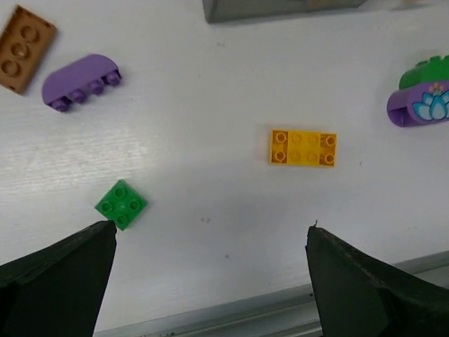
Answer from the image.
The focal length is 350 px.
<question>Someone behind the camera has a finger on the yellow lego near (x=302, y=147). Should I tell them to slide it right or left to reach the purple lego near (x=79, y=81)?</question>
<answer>left</answer>
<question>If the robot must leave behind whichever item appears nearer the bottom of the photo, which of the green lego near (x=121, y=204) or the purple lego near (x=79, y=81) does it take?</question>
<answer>the purple lego</answer>
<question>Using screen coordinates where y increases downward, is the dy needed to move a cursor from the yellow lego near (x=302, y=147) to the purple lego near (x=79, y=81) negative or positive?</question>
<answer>negative</answer>
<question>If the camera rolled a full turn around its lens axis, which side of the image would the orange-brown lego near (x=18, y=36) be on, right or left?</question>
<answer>left</answer>
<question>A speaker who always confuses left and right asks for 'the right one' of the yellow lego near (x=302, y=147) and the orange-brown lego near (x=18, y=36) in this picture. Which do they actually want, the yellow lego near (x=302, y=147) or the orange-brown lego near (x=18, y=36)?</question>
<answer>the orange-brown lego</answer>
